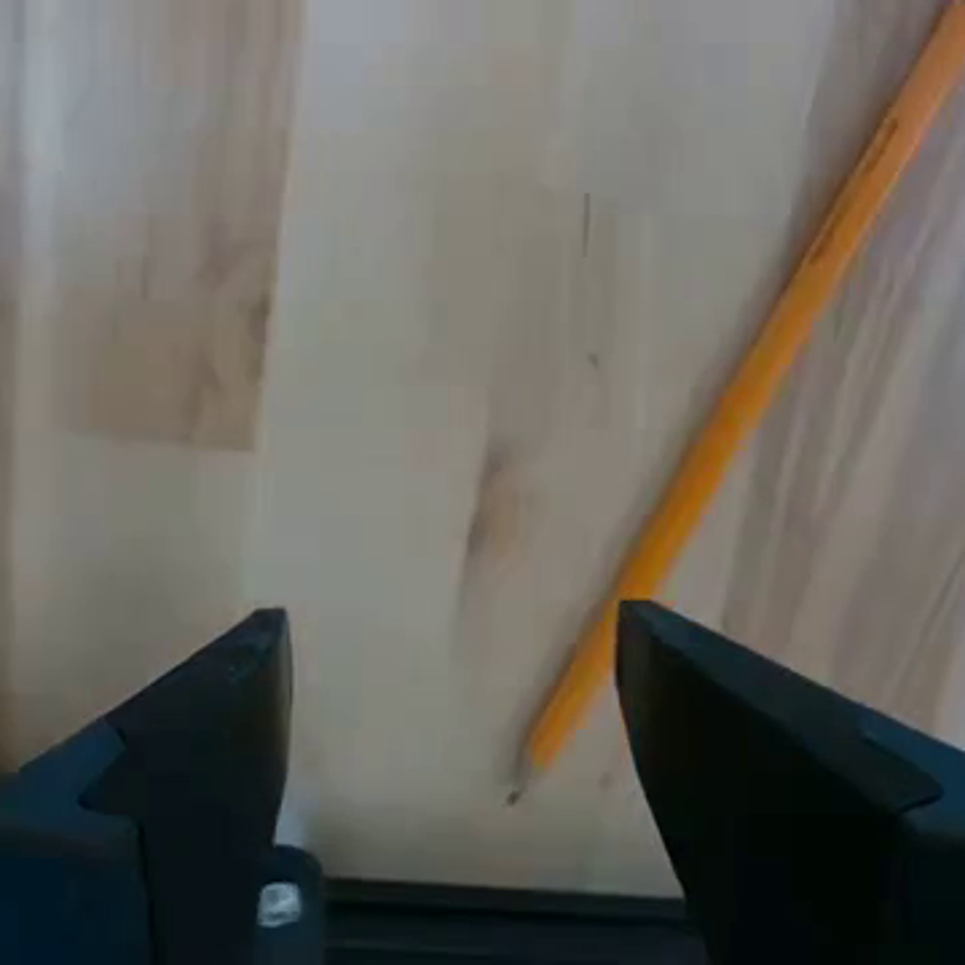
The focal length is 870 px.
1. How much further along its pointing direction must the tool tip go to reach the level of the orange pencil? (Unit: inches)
3.0 in
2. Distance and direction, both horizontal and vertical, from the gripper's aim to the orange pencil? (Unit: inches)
3.0 in right and 1.7 in up
